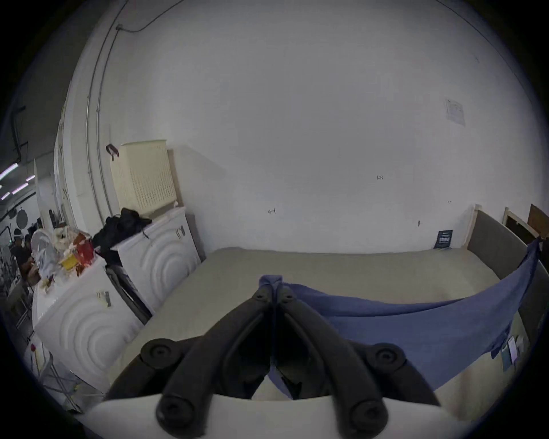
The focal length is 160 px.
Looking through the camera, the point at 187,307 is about 63.9 cm away.
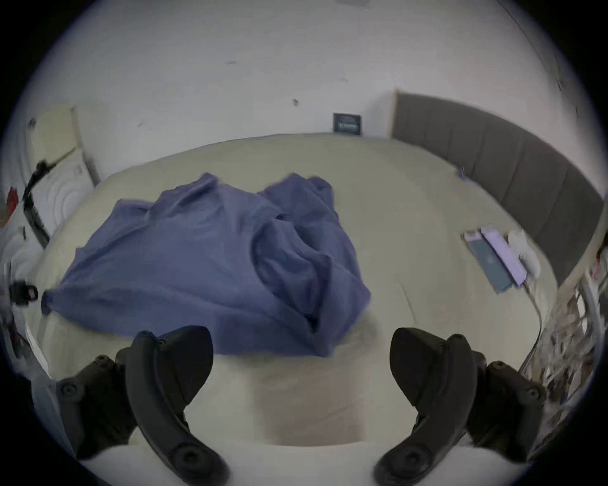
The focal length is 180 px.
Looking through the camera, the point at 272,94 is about 74.6 cm away.
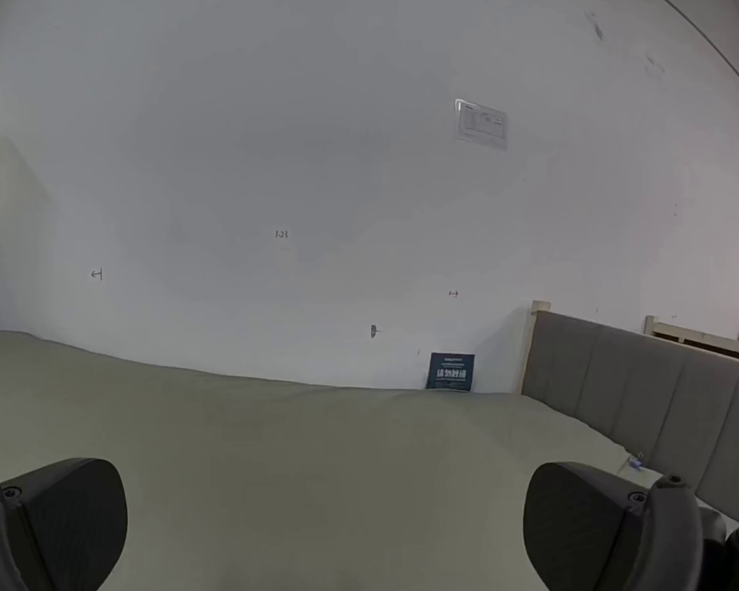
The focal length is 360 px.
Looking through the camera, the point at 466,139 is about 121.5 cm away.
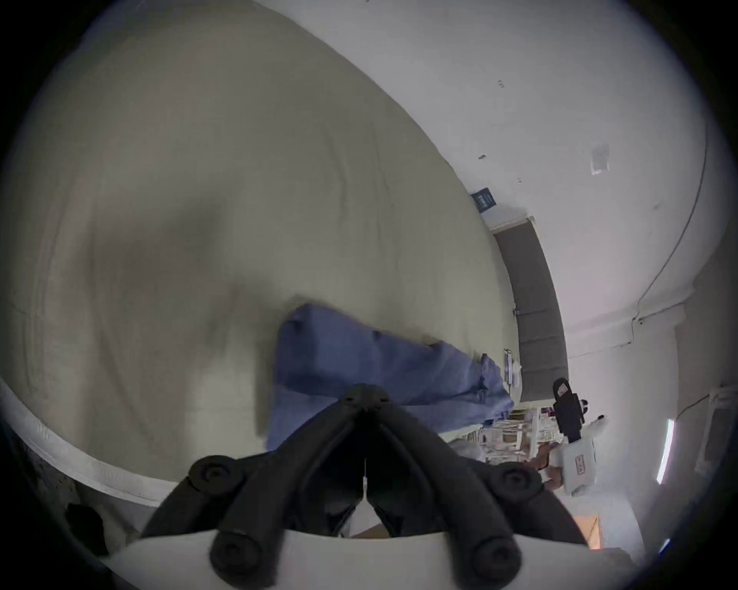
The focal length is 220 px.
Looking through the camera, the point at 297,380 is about 16.2 cm away.
